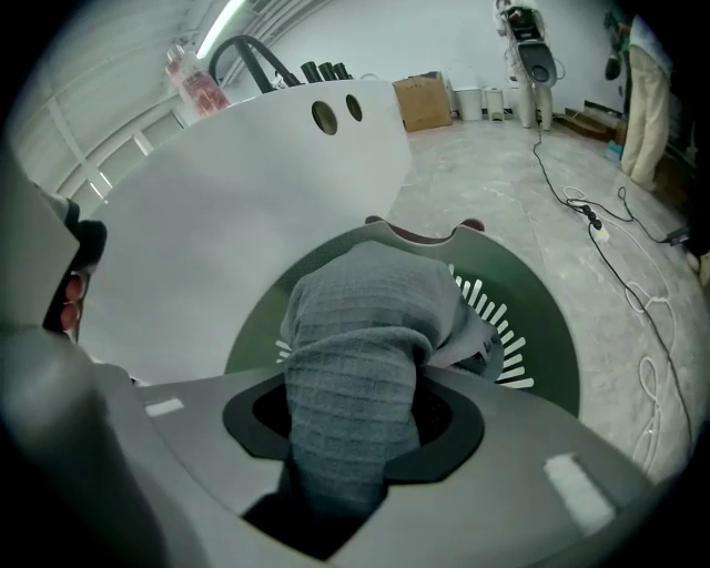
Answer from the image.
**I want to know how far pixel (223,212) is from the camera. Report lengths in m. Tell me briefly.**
0.219 m, roughly.

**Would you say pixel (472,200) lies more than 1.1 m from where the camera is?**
No.

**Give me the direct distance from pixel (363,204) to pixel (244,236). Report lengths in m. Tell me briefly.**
~0.415 m

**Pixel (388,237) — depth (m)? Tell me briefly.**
It's about 0.214 m away.

